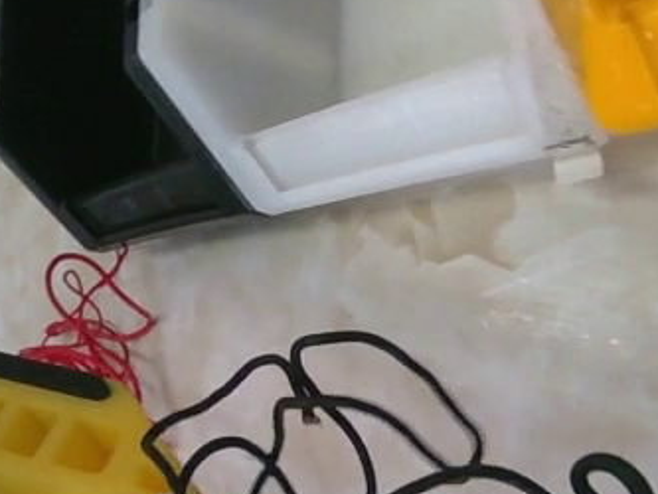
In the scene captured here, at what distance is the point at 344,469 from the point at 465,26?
15.0cm

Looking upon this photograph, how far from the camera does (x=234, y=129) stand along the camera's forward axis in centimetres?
24.7

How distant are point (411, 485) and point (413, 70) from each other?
0.134 meters

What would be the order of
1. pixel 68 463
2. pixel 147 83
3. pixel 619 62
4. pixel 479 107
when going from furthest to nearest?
pixel 147 83 → pixel 479 107 → pixel 619 62 → pixel 68 463

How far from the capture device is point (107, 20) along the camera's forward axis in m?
0.361

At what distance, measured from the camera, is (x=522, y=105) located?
0.616 ft

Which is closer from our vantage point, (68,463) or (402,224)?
(68,463)

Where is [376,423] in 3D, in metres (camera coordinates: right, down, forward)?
(0.016, 0.060, 0.258)

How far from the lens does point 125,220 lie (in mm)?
322

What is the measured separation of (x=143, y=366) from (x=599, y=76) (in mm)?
257

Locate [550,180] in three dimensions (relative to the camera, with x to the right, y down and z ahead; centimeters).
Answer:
(6.3, -1.8, 22.8)

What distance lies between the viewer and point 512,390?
0.225 m

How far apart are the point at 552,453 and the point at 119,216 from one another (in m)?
0.198

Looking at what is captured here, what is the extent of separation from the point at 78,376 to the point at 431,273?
136mm

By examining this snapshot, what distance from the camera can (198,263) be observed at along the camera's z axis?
34.2cm

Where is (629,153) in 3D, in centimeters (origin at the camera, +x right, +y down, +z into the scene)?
(7.9, -2.4, 21.2)

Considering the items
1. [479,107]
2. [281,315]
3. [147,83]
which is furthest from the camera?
[281,315]

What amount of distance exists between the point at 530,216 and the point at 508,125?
4.5 cm

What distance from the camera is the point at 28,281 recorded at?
46.4cm

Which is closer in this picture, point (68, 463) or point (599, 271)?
point (68, 463)

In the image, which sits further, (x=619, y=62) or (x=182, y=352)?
(x=182, y=352)

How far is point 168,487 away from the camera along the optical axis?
0.411 feet

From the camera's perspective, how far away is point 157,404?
0.351 metres
